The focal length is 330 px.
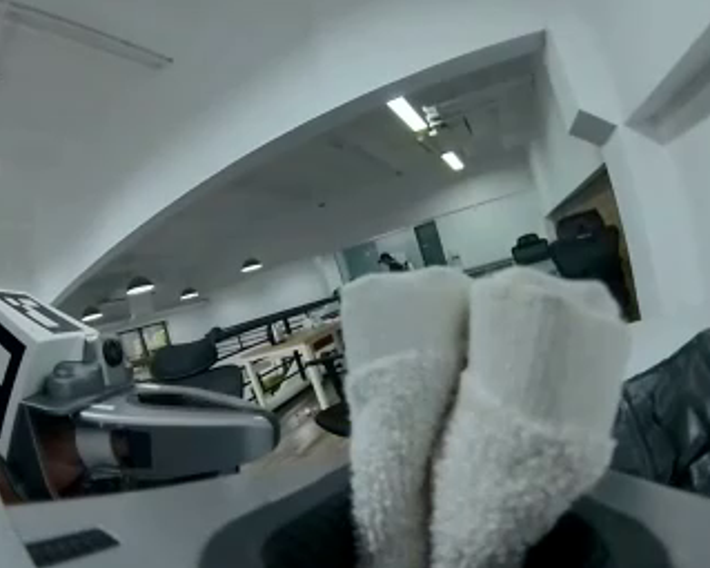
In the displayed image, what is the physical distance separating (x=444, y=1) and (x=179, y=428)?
7.503 ft

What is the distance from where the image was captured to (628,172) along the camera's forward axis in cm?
120.8

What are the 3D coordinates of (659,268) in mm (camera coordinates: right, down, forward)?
(1377, -74, 1131)

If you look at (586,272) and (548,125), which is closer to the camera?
(586,272)

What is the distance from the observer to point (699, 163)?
814 millimetres

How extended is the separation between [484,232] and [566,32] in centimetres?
443.9

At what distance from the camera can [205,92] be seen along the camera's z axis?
248.2cm

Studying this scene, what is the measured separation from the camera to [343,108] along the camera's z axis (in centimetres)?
196.0

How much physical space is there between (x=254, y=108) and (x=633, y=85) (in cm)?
227.3

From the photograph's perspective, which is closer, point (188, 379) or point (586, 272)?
point (188, 379)

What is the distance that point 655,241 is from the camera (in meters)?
1.132

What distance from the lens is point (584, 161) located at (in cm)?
217.4

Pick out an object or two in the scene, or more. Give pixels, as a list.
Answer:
- white cloth [464, 442]

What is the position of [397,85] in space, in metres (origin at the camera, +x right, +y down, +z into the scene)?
(0.201, -1.164, 1.806)

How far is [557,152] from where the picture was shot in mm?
3078

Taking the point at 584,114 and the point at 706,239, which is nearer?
the point at 706,239

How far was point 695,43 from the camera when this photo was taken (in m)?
0.485

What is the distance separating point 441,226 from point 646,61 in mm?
5023
